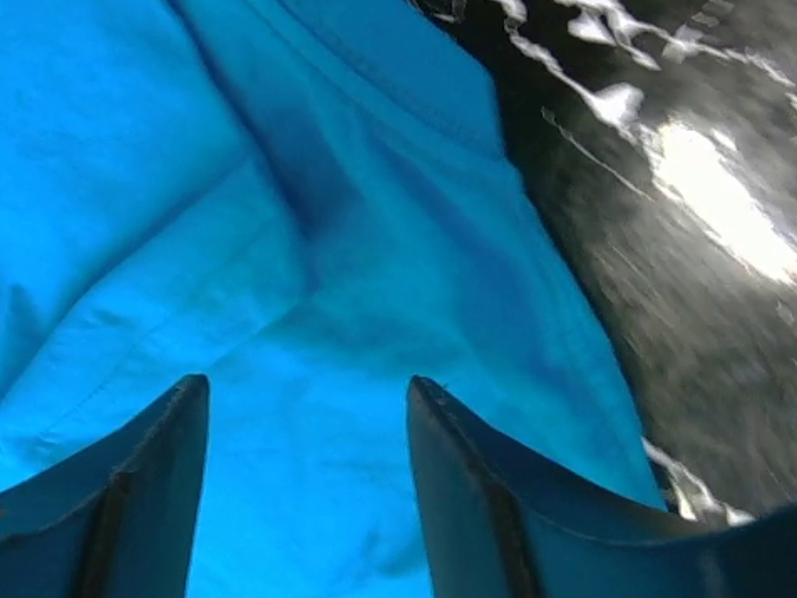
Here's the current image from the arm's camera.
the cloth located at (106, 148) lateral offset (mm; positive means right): -52
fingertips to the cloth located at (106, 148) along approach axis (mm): 59
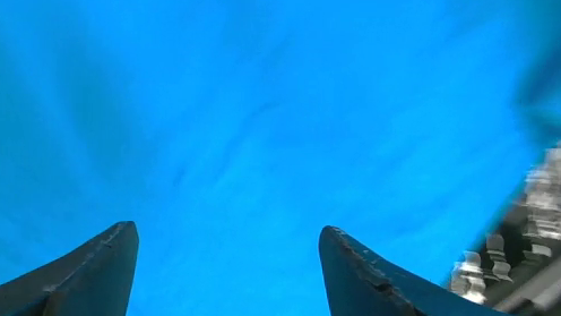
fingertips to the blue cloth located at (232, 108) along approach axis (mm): 126
